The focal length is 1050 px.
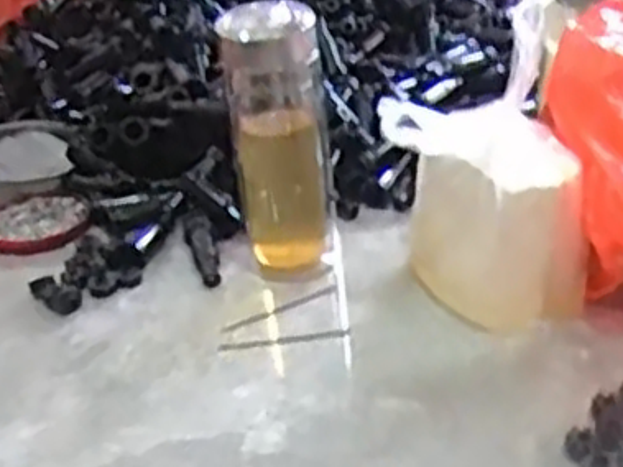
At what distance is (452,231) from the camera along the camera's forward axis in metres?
0.669

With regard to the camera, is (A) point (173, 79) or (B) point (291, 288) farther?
(A) point (173, 79)

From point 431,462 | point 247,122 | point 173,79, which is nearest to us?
point 431,462

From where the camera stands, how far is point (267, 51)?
2.231ft

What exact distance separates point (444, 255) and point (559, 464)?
179 mm

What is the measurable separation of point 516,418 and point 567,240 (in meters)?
0.125

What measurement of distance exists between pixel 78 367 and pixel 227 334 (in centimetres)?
9.5

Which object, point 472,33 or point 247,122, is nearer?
point 247,122

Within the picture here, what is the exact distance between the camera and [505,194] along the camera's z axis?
609mm

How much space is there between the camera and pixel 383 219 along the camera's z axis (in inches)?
31.61

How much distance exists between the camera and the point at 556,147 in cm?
64.8

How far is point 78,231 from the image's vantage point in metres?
0.806

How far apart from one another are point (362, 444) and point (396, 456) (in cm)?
2.1

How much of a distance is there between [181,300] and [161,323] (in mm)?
29

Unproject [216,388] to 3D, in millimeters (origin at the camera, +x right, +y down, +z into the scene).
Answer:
(-57, 93, 629)

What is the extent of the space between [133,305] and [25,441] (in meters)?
0.144

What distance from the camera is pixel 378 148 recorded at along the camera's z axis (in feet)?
2.719

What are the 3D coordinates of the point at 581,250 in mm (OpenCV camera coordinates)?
(166, 11, 640)

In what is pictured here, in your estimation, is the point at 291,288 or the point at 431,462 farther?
the point at 291,288

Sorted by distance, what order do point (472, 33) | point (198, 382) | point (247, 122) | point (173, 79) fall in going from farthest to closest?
point (472, 33)
point (173, 79)
point (247, 122)
point (198, 382)

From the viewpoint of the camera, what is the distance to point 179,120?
0.834m

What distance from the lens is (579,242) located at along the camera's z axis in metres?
0.637

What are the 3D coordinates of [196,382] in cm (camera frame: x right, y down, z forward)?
(-7.0, 9.0, 63.9)
